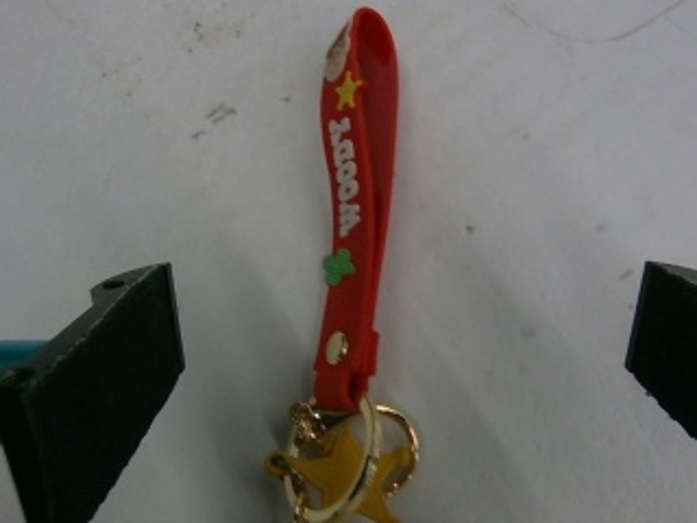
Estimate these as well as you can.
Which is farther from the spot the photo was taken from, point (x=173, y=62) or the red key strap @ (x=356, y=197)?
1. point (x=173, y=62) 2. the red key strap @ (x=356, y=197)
1.
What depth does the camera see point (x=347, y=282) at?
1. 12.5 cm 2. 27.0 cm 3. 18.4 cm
1.
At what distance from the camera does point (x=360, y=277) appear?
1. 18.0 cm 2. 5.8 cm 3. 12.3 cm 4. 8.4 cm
3.
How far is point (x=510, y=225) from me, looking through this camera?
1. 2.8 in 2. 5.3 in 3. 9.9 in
2.
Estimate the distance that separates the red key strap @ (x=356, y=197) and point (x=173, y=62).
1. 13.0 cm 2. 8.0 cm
2.
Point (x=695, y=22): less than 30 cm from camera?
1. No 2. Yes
2.
